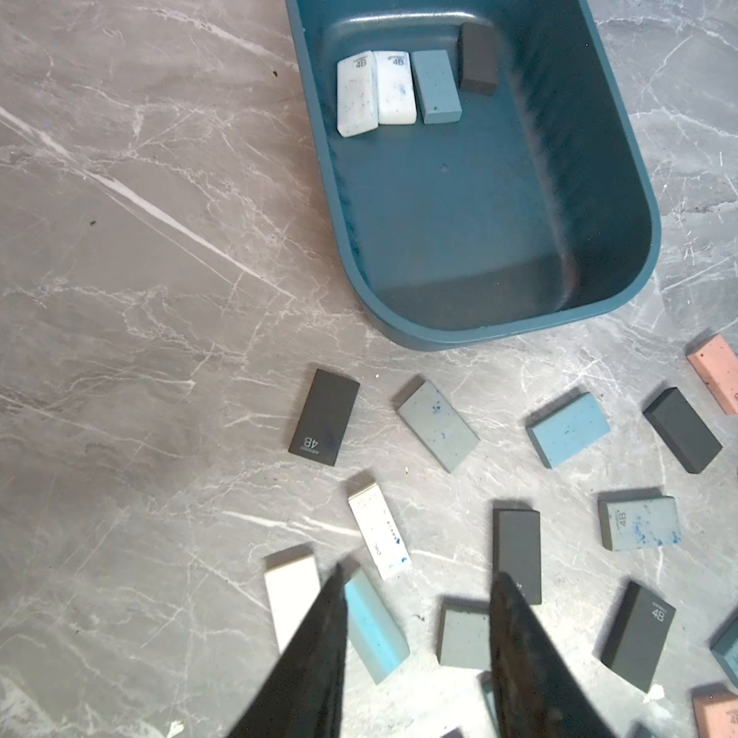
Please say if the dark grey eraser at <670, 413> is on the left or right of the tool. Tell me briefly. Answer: Right.
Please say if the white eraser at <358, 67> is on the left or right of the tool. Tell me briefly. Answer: Left.
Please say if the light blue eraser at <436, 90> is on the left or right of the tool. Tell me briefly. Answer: Right.
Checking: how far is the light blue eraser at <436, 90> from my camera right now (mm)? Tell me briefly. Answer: The depth is 268 mm.
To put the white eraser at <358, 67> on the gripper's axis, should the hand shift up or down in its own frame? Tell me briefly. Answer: Move up.
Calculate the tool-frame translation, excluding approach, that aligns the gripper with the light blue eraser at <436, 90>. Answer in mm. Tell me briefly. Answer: Go 10 mm to the right and 114 mm up.
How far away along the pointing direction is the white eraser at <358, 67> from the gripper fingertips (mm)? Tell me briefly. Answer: I'd say 244 mm.
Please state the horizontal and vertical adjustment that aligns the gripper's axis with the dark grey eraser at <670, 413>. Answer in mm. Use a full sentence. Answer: Move the gripper 154 mm to the right and 54 mm down.
